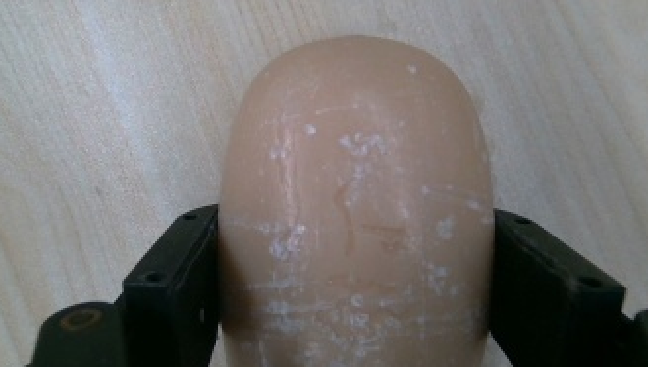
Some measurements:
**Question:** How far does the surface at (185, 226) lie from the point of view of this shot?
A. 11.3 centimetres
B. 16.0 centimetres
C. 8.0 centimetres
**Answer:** C. 8.0 centimetres

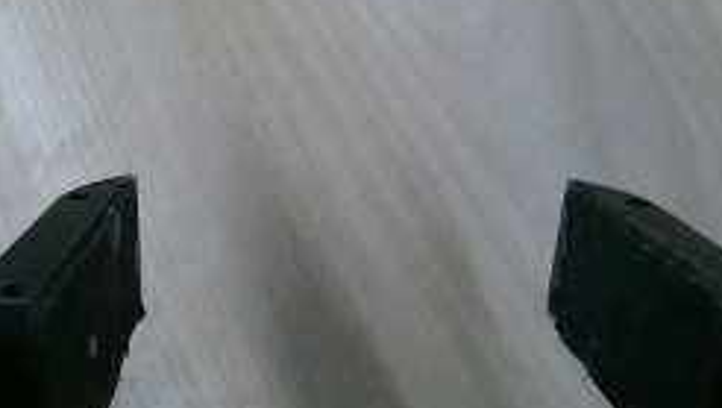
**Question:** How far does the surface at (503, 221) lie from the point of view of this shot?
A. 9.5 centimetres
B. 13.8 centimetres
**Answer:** B. 13.8 centimetres

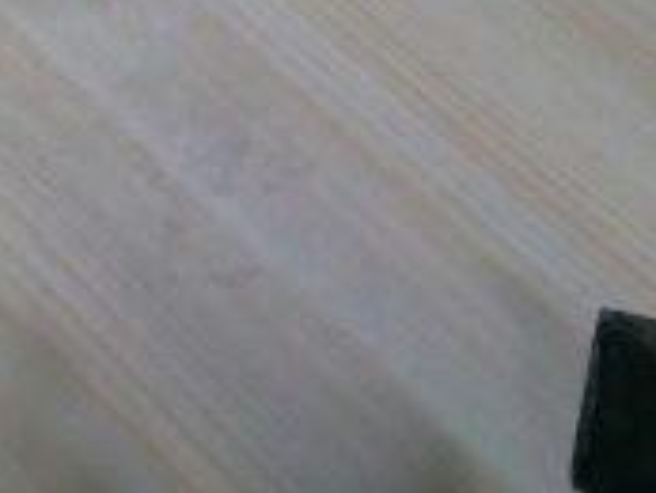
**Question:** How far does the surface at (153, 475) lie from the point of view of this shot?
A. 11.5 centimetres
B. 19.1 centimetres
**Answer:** A. 11.5 centimetres

